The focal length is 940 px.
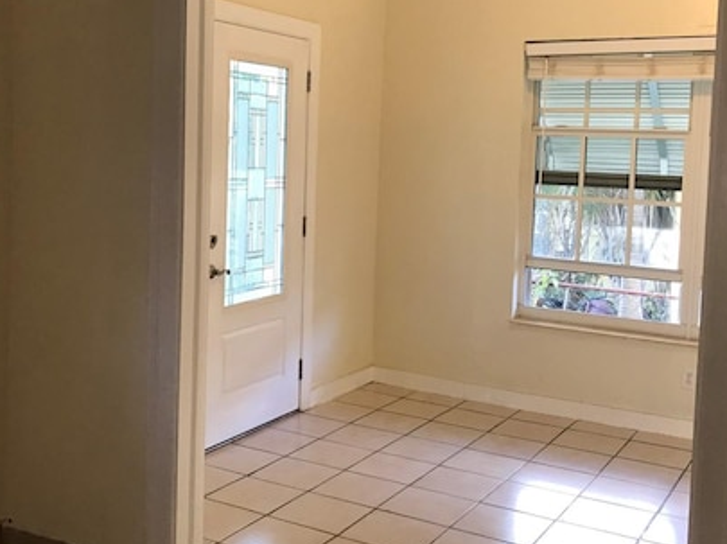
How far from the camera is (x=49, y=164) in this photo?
124 inches

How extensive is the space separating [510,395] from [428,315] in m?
0.65

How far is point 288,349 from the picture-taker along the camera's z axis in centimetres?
494

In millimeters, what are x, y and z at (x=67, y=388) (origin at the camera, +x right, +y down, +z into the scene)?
(-1024, 404, 3231)

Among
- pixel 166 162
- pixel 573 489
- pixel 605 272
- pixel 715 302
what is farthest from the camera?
pixel 605 272

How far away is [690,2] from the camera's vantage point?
4743 mm

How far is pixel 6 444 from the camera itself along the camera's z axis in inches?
133

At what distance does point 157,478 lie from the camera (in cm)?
309

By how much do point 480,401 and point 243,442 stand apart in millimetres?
1528

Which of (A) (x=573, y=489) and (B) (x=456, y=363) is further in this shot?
(B) (x=456, y=363)

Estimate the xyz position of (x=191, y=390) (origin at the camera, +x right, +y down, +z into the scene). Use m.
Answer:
(-0.56, 0.39, 3.08)

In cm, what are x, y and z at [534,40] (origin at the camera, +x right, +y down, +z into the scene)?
(92, -125, 511)

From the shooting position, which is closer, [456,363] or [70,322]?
[70,322]

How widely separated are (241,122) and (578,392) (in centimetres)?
235

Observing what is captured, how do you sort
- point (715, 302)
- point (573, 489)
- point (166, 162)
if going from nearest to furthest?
point (715, 302), point (166, 162), point (573, 489)

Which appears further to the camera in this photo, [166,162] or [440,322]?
[440,322]

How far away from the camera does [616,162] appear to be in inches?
203

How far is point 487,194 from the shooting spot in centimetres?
531

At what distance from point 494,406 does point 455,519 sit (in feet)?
5.50

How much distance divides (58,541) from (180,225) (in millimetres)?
1243

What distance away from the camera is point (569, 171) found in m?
5.26

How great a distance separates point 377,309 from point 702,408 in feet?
11.3

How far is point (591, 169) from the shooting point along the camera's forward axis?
5.21 meters
